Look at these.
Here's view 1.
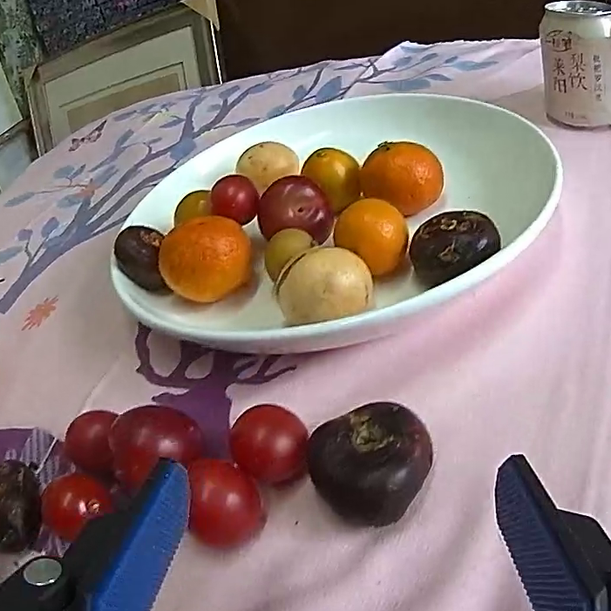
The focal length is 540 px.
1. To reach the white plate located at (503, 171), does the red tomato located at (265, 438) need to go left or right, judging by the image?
right
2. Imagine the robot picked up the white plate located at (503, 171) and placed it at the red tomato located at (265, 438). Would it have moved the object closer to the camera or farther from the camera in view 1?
closer
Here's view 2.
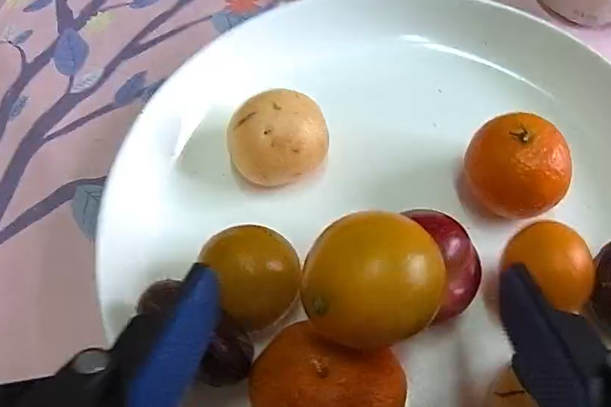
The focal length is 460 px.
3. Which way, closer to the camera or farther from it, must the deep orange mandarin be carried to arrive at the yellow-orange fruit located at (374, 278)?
closer
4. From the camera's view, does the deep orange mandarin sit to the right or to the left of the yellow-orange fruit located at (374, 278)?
right
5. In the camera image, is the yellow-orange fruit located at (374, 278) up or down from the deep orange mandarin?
down
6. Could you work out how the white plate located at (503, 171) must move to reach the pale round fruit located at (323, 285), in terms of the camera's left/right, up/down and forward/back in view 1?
left: 10.2 cm, down: 7.4 cm and back: 7.7 cm
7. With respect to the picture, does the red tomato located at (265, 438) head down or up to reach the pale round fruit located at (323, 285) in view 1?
up
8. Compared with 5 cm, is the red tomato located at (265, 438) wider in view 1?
no
